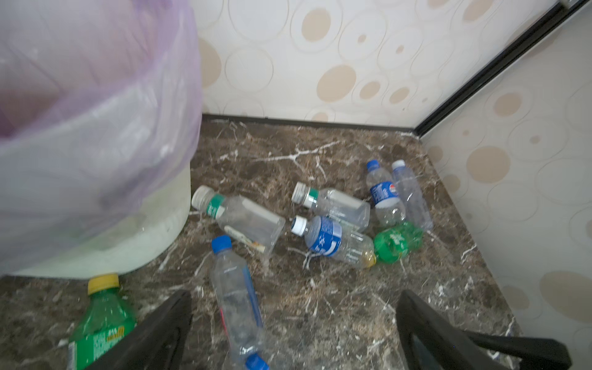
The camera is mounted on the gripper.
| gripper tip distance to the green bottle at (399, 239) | 15.8 inches. |
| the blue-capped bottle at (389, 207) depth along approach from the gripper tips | 13.3 inches. |
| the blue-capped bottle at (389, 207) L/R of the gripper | Right. |
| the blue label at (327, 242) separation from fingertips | 11.4 inches. |
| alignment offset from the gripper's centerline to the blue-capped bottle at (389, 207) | 8.8 inches to the right; 6.6 inches down. |
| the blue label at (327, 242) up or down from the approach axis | Down. |
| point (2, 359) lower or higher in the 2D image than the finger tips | Lower. |
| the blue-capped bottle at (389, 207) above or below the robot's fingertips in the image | Above. |
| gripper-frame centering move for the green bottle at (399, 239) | 8.8 inches to the right; 7.8 inches down. |
